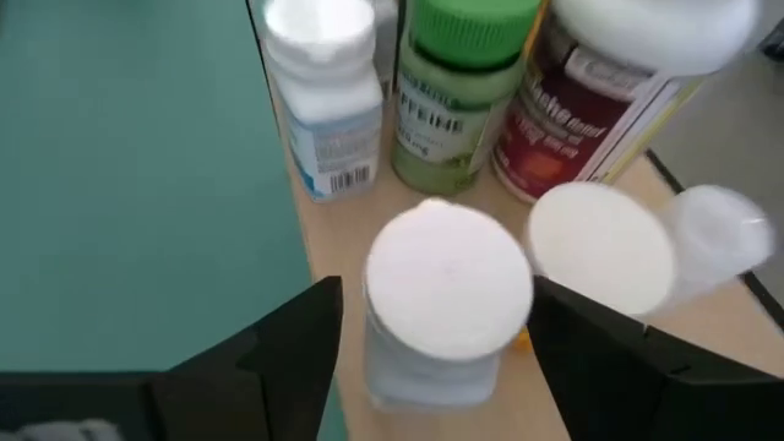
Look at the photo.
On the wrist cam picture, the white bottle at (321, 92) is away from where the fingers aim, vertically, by 5.0 cm up.
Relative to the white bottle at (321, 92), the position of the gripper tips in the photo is lower.
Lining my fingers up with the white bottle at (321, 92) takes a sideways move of 3.7 cm left.
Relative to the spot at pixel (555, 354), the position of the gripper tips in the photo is higher.
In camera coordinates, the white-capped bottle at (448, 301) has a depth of 8.0 cm.
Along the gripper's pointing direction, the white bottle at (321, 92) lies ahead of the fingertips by 5.5 cm.
